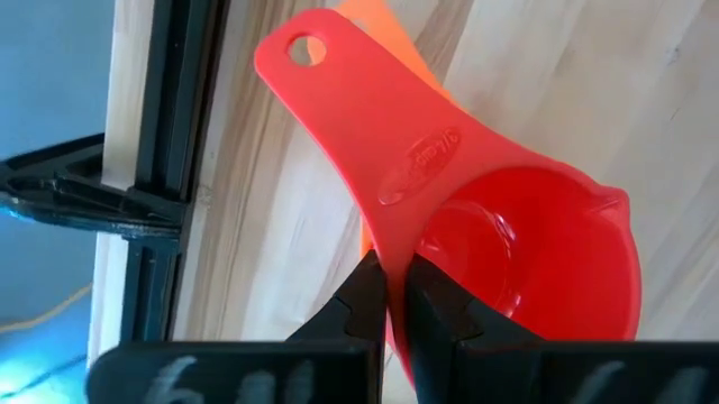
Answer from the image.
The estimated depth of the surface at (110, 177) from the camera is 159 mm.
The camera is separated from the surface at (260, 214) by 178 mm.
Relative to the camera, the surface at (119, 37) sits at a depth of 141 mm.
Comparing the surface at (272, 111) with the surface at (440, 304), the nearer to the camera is the surface at (440, 304).
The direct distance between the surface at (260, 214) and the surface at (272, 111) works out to 50 mm.
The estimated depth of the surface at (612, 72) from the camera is 153 mm.
